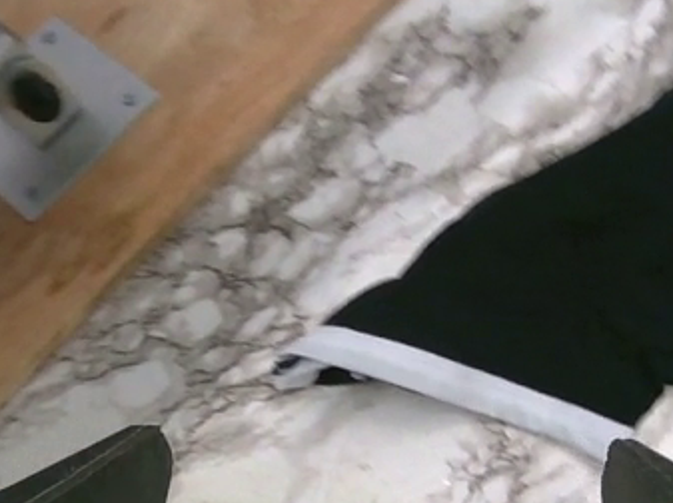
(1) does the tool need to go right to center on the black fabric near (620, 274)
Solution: yes
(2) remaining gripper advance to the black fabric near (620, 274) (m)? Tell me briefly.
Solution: Still 0.187 m.
